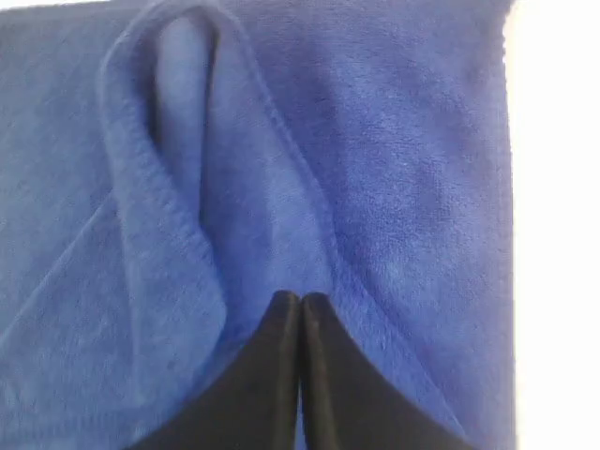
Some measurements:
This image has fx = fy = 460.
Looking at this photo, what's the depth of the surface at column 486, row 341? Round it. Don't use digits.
Sixteen centimetres.

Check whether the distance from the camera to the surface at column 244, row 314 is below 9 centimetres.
No.

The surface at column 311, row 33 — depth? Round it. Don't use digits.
Nineteen centimetres.

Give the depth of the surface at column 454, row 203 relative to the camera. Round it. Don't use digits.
Seventeen centimetres.

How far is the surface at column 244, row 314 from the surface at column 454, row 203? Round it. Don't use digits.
Nine centimetres.

